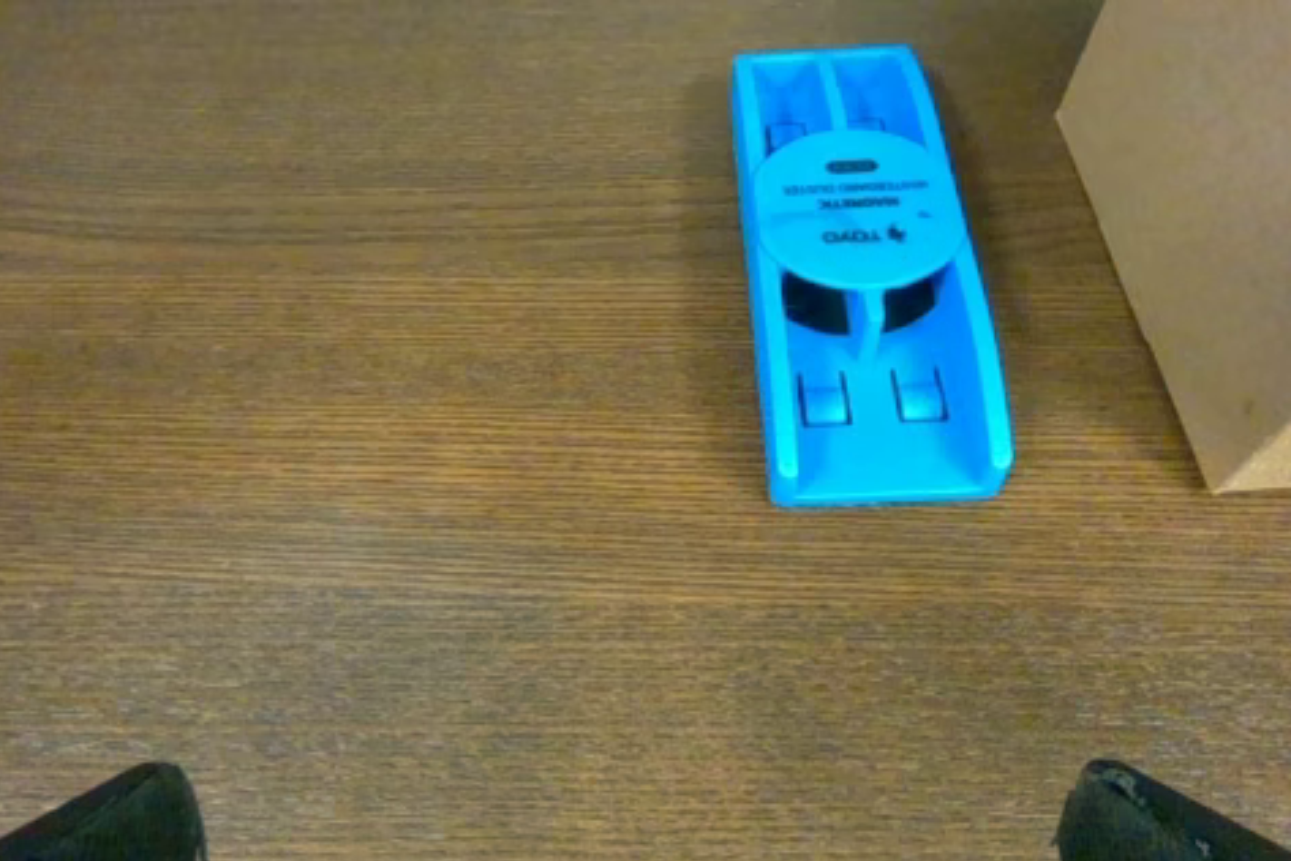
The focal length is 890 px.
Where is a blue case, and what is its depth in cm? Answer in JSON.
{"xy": [886, 410], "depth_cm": 20.6}
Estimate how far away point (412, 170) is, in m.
0.265
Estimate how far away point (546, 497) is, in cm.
21.0
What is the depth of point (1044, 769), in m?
0.176
